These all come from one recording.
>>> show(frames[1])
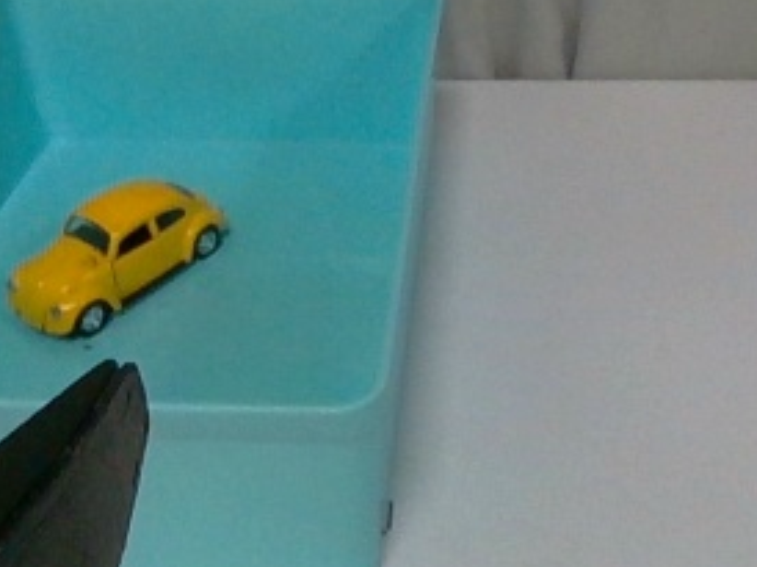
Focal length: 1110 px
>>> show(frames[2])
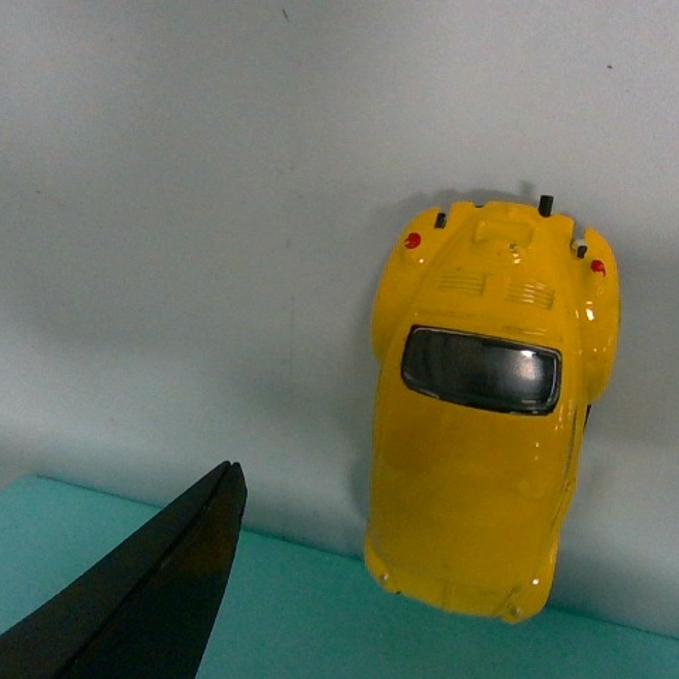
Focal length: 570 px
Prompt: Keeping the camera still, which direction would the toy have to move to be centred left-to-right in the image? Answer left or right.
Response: left

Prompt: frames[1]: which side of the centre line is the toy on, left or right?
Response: left

